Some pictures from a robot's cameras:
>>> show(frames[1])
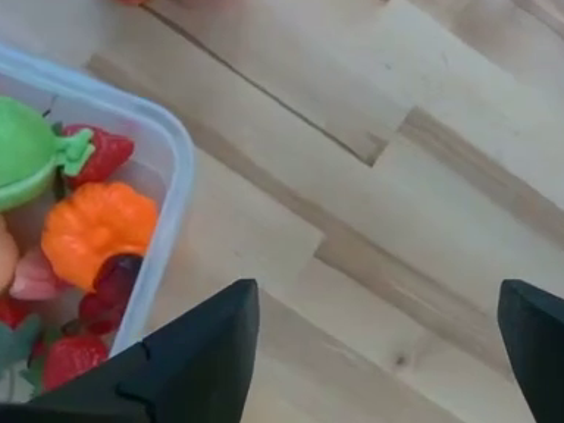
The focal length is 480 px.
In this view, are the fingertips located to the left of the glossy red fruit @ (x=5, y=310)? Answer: No.
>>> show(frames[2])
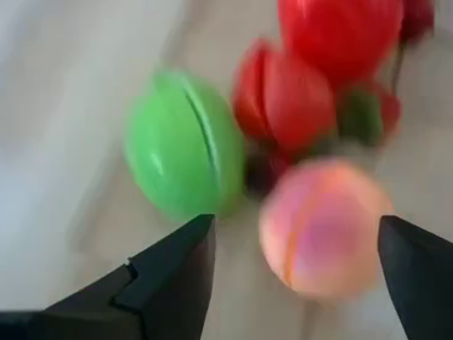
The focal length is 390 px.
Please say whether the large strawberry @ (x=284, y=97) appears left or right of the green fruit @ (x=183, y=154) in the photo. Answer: right
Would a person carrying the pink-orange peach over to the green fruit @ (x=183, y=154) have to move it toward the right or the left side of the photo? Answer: left
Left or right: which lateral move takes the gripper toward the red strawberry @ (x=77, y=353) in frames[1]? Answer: left
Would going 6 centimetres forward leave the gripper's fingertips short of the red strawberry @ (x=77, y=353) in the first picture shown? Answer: Yes.
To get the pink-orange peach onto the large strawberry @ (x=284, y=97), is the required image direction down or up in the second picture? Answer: up
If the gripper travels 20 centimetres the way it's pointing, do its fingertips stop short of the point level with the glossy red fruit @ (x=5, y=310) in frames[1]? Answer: No.
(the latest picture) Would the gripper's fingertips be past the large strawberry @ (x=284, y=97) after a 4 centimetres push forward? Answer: No.
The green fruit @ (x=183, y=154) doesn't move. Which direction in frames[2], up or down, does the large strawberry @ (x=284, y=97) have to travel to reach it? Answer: down
